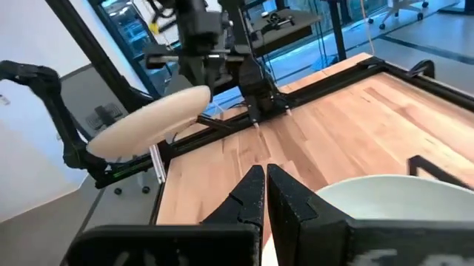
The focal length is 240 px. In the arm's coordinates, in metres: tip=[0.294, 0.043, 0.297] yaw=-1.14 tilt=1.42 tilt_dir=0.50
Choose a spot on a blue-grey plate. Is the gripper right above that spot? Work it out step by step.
Blue-grey plate: at (385, 196)
Where the gripper would land: below the picture
Error right in the picture ≈ 0.076 m
Error up in the picture ≈ 0.075 m
Picture right, in the arm's axes = (cos(yaw), sin(yaw)) = (cos(-1.14), sin(-1.14)) = (0.418, -0.909)
Picture up, in the arm's axes = (-sin(yaw), cos(yaw)) = (0.909, 0.418)
Move = error right · picture right + error up · picture up = 0.076 · (0.418, -0.909) + 0.075 · (0.909, 0.418) = (0.100, -0.038) m
Goal = tip + move = (0.294, 0.043) + (0.100, -0.038) = (0.394, 0.005) m
Distance to move = √(0.100² + (-0.038)²) = 0.107 m
Lined up (within 0.02 m)? 0.107 ≥ 0.02, so no
